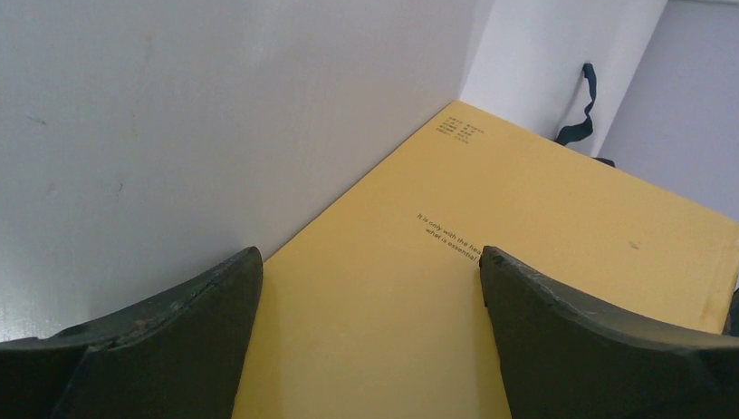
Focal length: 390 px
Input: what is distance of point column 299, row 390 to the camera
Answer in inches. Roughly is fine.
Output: approx. 5 in
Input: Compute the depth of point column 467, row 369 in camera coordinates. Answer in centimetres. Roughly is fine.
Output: approx. 13 cm
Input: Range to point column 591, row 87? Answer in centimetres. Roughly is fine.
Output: approx. 42 cm
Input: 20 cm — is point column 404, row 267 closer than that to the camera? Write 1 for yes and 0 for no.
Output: 1
